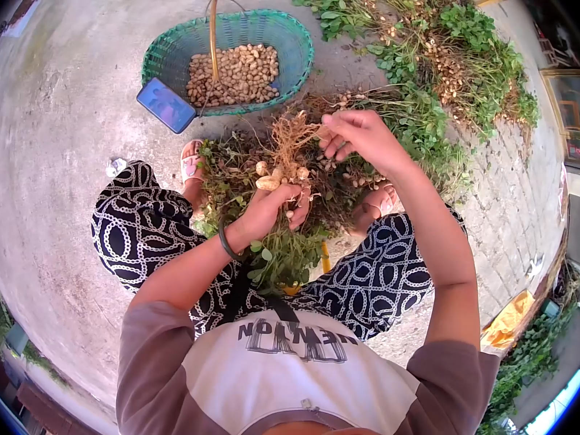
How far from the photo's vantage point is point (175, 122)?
0.46 metres

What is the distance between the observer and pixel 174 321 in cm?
24.8

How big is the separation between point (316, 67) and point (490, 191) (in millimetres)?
1229

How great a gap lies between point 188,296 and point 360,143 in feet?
1.05

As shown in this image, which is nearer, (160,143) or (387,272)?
(387,272)

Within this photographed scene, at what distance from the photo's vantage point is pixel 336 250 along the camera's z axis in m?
0.88

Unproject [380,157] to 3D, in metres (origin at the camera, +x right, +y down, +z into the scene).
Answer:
(0.116, -0.076, 0.262)

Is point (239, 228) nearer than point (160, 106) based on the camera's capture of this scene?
Yes

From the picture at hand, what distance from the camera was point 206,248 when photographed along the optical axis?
11.93 inches

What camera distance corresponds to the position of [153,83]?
1.319ft

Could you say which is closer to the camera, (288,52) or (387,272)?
(387,272)

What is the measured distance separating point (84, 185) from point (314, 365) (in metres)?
1.13

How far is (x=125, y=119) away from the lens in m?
0.62

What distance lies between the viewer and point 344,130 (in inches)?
10.53

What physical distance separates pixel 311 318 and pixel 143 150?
2.557ft

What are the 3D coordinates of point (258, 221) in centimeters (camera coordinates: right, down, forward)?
(-4.1, 0.6, 29.0)

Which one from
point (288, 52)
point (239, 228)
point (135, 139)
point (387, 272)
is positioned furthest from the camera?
point (135, 139)

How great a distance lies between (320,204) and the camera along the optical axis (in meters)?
0.68

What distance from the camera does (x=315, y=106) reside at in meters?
0.66

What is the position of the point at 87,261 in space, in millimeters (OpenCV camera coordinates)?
(-1092, 244, 810)

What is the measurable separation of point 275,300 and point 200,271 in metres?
0.21

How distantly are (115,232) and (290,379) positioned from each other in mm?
306

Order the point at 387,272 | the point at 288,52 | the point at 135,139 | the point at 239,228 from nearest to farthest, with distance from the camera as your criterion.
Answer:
the point at 239,228
the point at 387,272
the point at 288,52
the point at 135,139
